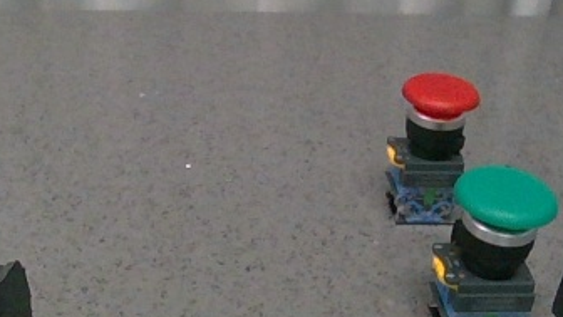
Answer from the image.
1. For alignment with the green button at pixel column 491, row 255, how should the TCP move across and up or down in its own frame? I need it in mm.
right by 98 mm and down by 105 mm
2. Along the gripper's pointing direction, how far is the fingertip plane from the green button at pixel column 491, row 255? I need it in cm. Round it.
roughly 13 cm
